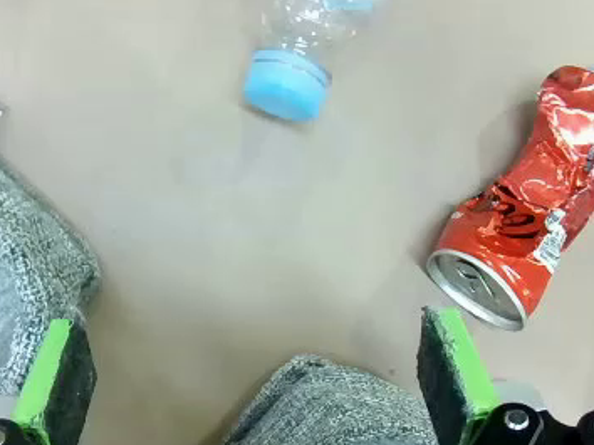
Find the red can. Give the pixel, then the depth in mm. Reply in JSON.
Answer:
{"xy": [542, 195], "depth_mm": 254}

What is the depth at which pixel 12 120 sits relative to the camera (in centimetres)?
23.5

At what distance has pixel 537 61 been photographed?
0.977 feet

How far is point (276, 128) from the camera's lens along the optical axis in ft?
0.86

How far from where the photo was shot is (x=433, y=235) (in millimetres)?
279

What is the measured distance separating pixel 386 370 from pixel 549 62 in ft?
0.59

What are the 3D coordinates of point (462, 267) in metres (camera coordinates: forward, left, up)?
(0.255, -0.071, -0.020)

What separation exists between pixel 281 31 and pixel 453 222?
111 millimetres

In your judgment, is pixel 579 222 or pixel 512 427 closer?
pixel 512 427

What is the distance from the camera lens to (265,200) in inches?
10.25

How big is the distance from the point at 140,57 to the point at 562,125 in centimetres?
19.1

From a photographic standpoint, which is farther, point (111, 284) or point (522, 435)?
point (111, 284)

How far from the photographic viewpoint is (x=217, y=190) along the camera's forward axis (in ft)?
0.84

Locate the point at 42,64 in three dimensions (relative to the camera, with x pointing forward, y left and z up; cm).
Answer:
(23.9, 10.9, 6.7)

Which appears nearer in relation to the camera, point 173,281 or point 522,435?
point 522,435

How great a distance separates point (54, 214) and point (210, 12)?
0.11 metres

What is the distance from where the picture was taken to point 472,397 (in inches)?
4.24

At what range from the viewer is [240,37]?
0.853ft
